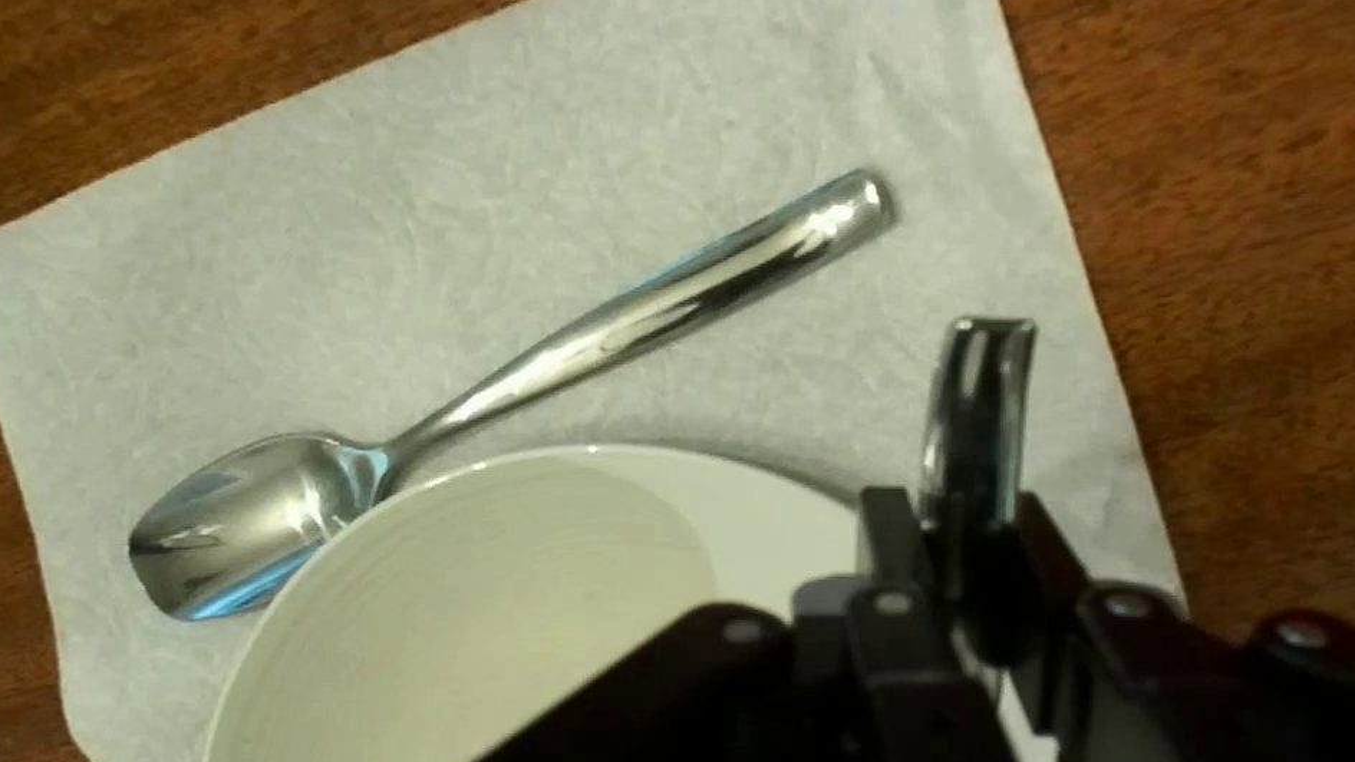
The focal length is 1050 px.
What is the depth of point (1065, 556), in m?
0.14
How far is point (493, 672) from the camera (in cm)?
26.5
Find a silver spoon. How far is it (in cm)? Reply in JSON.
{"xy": [632, 322], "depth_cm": 25.0}
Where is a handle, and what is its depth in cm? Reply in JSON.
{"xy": [979, 408], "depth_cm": 16.1}
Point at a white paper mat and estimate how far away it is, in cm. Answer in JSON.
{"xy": [475, 200], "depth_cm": 26.3}
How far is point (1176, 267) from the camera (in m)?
0.24
